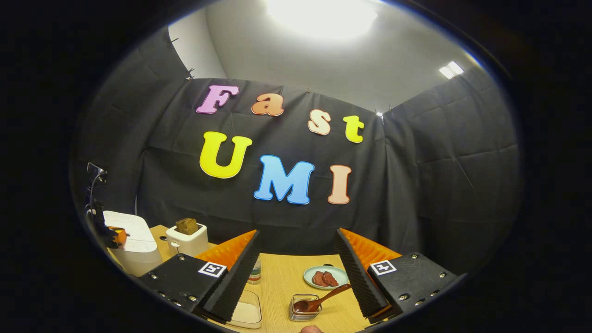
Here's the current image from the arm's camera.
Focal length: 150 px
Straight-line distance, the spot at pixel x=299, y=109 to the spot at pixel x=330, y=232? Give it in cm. I'd say 102.1 centimeters.
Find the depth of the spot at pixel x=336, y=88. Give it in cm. Roughly 221.6 centimeters from the viewpoint.
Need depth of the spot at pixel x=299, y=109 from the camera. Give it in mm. About 1053 millimeters.
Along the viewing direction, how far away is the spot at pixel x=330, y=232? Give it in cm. I'd estimate 87.4 centimeters.
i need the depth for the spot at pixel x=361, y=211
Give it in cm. 93.3 centimeters.
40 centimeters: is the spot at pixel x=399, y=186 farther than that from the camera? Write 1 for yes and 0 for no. 1
